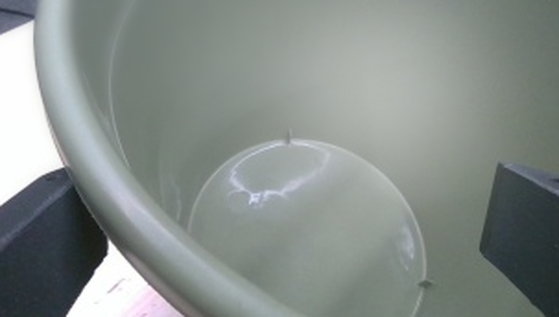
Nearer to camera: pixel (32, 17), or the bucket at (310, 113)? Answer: the bucket at (310, 113)
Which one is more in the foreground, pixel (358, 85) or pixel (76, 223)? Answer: pixel (76, 223)
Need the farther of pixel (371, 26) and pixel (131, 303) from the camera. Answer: pixel (131, 303)
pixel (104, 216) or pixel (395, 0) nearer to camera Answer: pixel (104, 216)
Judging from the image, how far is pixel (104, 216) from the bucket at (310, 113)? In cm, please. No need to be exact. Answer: approximately 15cm
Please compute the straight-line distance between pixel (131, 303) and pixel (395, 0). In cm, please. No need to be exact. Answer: approximately 22cm
